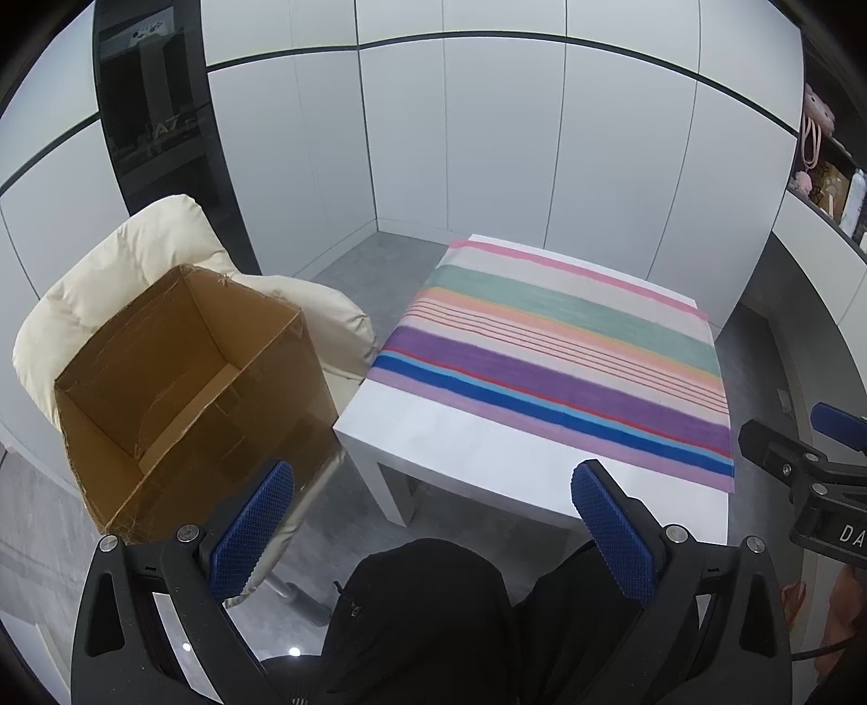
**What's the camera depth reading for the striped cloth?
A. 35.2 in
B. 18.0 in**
B.

